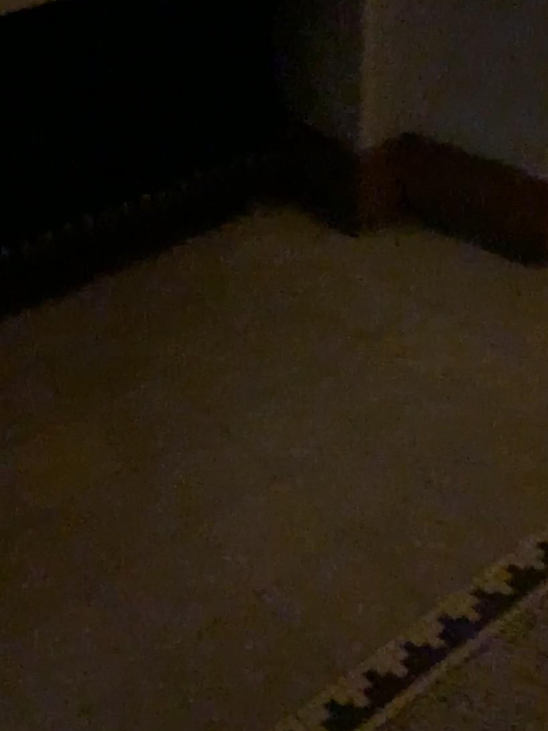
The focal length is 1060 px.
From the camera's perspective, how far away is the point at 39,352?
90.7 inches

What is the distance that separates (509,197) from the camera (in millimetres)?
2481

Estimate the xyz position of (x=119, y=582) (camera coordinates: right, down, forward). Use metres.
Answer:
(-0.26, 0.36, 1.81)

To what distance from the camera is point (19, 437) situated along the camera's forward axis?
210cm

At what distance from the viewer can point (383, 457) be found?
2.03 m

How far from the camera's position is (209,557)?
1.85 metres

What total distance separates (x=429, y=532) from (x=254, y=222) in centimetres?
111

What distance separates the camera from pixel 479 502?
1.93m

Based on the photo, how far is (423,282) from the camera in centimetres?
247

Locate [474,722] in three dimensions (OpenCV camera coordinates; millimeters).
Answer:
(293, 521, 1586)

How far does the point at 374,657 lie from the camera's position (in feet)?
5.52

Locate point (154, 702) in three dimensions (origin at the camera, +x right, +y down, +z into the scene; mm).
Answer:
(-180, 506, 1634)

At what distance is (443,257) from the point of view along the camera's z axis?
2555mm

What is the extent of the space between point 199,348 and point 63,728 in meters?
0.91
